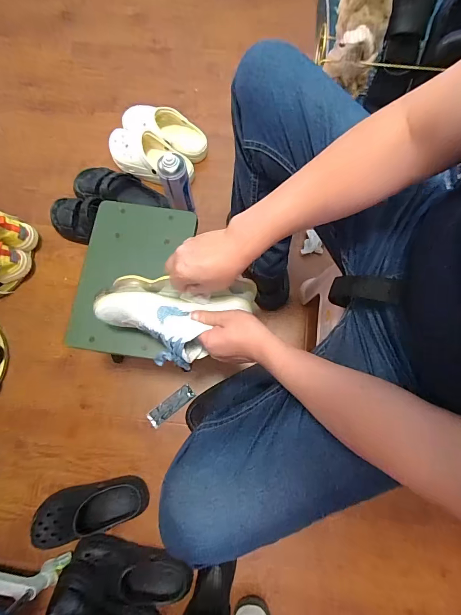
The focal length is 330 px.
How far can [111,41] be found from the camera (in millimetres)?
1088

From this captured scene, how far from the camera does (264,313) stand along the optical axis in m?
0.88

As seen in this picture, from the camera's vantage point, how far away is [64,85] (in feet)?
3.52

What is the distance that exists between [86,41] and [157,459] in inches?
52.10

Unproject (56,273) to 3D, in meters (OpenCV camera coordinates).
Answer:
(-0.475, -0.092, 0.898)

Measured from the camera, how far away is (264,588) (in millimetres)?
749

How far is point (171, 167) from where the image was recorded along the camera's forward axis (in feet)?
2.33

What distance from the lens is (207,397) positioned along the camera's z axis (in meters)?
0.77

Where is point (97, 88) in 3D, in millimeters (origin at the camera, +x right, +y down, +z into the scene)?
(-426, -699, 1056)

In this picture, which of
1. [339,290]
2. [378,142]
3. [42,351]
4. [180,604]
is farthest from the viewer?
[42,351]

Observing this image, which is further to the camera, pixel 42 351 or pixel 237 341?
pixel 42 351

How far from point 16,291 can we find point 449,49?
122.9 cm

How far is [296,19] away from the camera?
3.753 feet

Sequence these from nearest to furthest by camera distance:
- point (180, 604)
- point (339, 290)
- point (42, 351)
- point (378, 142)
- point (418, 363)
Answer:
point (378, 142) → point (418, 363) → point (339, 290) → point (180, 604) → point (42, 351)

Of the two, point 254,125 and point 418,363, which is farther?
point 254,125

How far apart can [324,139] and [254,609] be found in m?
0.91

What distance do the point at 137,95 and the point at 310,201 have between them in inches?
37.68

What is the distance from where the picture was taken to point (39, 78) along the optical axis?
3.543 feet

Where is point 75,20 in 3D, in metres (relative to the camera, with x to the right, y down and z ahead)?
(-0.522, -0.971, 1.116)

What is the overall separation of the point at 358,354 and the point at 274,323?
16.70 inches

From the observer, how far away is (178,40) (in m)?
1.09

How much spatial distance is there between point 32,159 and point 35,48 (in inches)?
15.74

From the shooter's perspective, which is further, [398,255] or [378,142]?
[398,255]
